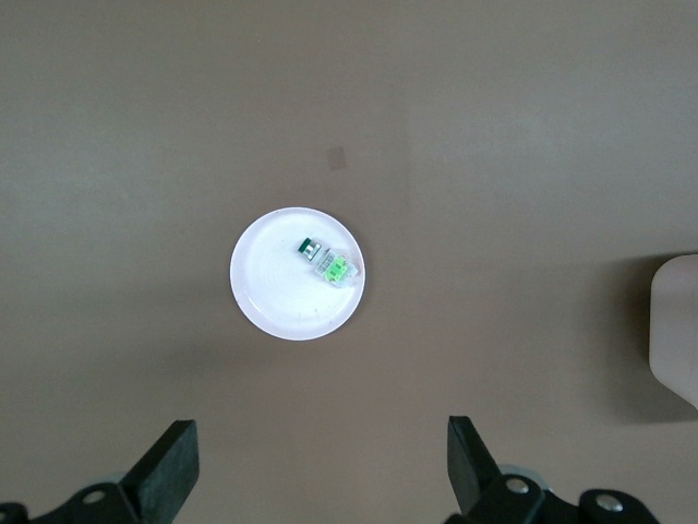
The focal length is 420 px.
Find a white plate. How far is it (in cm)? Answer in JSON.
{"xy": [285, 299], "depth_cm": 59.1}
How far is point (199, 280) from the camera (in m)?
0.59
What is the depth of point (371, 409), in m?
0.62
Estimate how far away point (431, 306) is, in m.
0.60
